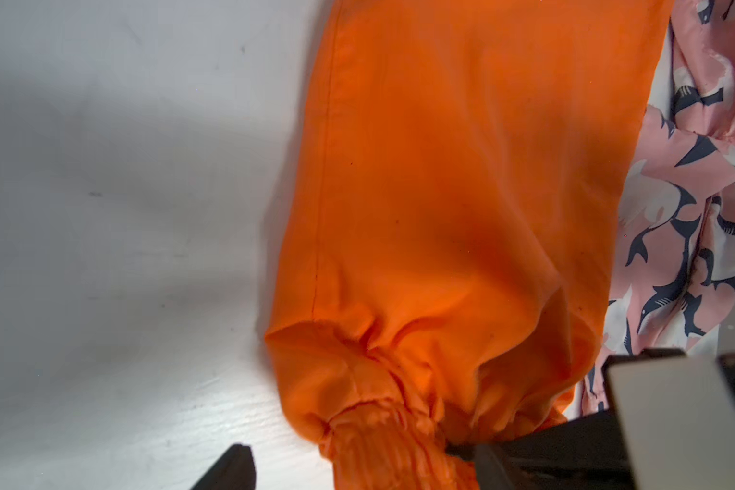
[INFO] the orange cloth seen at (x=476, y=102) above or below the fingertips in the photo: above
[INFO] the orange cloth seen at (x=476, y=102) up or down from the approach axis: up
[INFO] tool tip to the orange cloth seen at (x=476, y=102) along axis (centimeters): 14.4
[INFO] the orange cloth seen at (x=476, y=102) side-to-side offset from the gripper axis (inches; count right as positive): 2.4
